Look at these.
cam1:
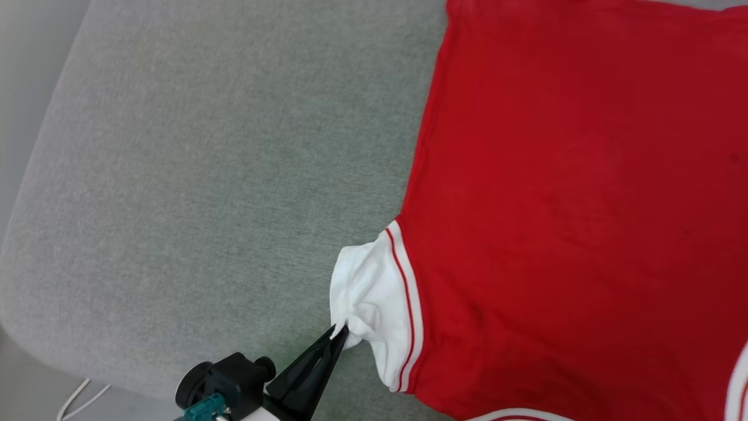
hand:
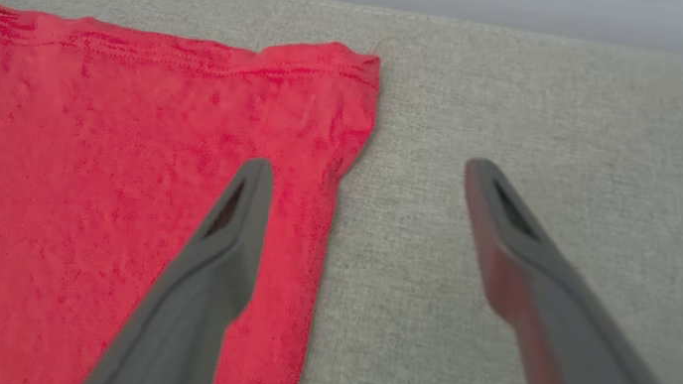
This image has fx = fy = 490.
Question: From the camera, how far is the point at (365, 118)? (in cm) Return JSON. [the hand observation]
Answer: {"estimate_cm": 24.6}

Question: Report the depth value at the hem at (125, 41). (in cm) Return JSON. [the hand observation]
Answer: {"estimate_cm": 27.2}

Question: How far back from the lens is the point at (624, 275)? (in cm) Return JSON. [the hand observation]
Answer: {"estimate_cm": 21.9}

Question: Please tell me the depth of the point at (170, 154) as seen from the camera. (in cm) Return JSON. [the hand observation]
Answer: {"estimate_cm": 24.6}

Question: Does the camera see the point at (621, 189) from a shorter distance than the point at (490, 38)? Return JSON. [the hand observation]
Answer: {"estimate": true}

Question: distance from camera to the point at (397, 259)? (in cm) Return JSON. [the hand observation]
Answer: {"estimate_cm": 22.2}

